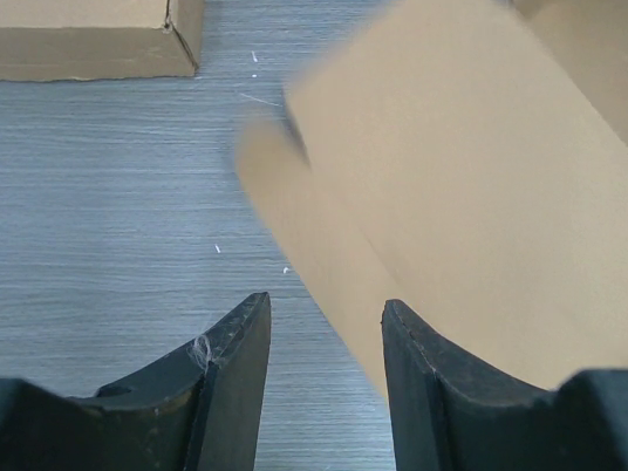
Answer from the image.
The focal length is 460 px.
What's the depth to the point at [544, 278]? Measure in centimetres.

~30.5 cm

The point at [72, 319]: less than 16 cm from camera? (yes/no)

no

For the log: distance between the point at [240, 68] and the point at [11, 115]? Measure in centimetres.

~19.8 cm

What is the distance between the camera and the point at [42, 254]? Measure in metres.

~0.370 m

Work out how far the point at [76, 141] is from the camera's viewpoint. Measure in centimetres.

~38.7 cm

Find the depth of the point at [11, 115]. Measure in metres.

~0.395 m

